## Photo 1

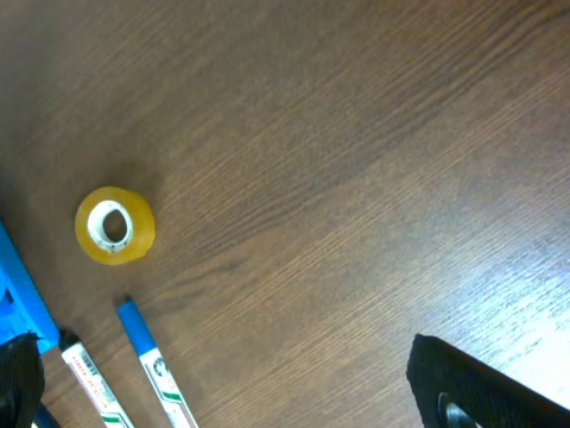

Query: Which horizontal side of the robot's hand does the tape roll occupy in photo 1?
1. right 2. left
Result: 2
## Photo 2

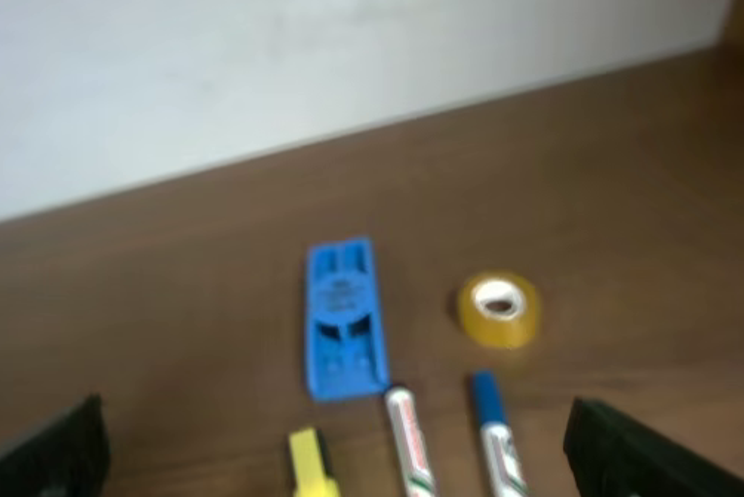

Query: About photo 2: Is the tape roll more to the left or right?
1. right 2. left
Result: 1
